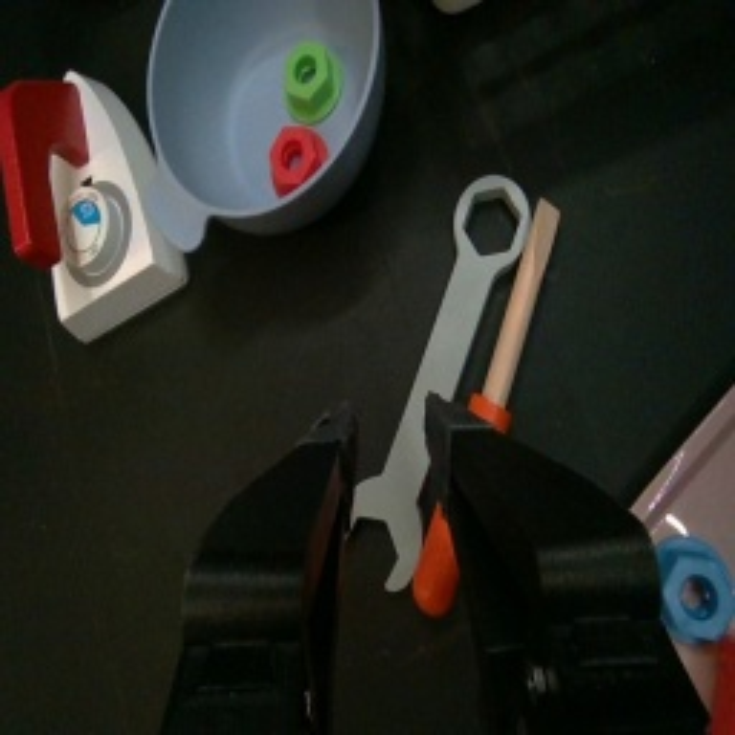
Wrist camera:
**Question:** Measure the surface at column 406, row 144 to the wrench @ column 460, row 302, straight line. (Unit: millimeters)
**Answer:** About 80mm.

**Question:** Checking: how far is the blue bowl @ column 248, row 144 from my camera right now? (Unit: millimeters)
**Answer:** About 262mm.

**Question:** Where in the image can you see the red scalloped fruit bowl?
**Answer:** Not in view.

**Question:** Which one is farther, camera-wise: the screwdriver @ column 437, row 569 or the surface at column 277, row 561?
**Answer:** The screwdriver @ column 437, row 569.

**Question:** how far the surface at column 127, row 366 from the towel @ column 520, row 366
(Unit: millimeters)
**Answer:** Not in this picture.

